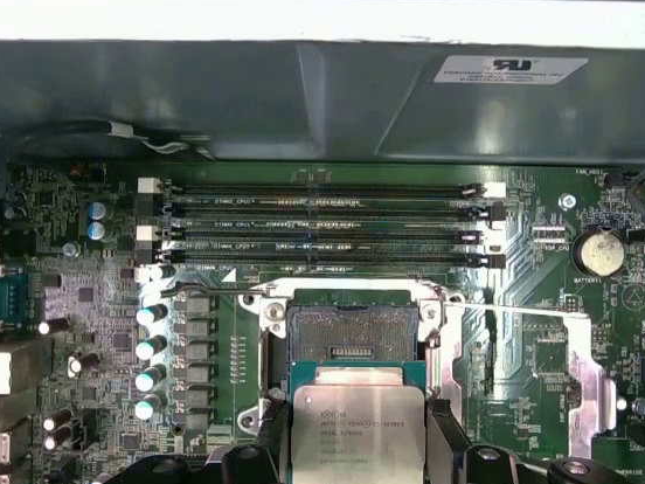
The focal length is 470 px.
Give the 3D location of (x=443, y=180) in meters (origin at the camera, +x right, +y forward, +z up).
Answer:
(0.056, 0.212, 0.028)

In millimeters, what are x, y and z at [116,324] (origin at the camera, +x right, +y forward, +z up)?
(-95, 215, -38)

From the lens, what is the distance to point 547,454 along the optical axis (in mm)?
214

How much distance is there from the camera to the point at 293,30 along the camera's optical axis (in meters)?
0.064

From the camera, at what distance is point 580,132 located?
0.158 m

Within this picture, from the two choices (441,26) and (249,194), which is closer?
(441,26)

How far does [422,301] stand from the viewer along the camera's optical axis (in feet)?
0.683

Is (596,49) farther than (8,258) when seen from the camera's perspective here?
No

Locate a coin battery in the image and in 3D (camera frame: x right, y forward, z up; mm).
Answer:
(597,253), at (126, 208, -5)

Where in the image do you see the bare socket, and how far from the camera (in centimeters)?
(353, 333), 21.1 centimeters

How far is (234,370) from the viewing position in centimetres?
21.4

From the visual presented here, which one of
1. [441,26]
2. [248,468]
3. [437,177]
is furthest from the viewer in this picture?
[437,177]

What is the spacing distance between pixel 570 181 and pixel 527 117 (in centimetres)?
9.0

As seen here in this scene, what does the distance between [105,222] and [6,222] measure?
1.72 inches

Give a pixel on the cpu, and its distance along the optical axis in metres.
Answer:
[355,440], 0.151 metres

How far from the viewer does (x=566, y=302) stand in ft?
0.702

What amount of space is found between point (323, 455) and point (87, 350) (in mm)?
128

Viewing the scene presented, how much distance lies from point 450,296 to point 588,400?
0.225 ft

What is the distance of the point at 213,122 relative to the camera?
157 mm

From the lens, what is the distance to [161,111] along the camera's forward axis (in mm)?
148
